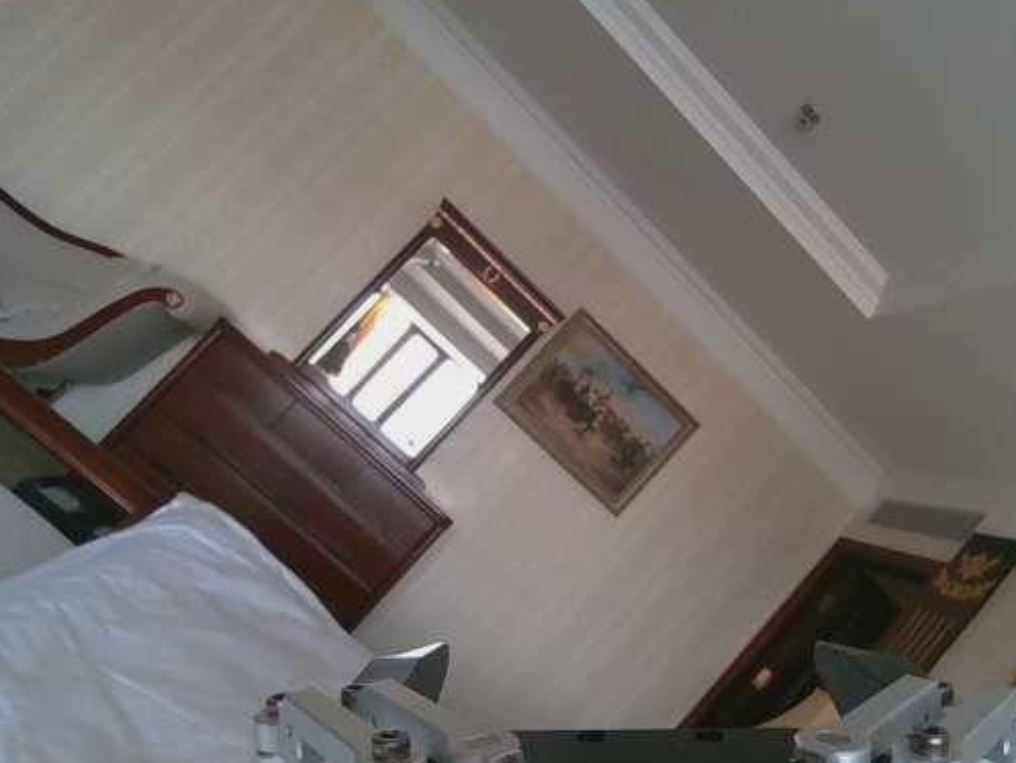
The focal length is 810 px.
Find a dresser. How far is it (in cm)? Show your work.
Position in the image: (240, 432)
Edges: (168, 374), (396, 580)
Apparent size = √((396 − 168)² + (580 − 374)²) = 307 px
Physical size ≈ 113.7 cm
Depth = focal length × physical size ÷ apparent size = 810 × 113.7 ÷ 307 = 300.0 cm
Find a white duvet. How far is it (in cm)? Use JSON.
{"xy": [103, 680], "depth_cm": 84.7}
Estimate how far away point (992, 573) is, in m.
3.018
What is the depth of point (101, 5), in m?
3.214
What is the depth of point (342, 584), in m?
3.141
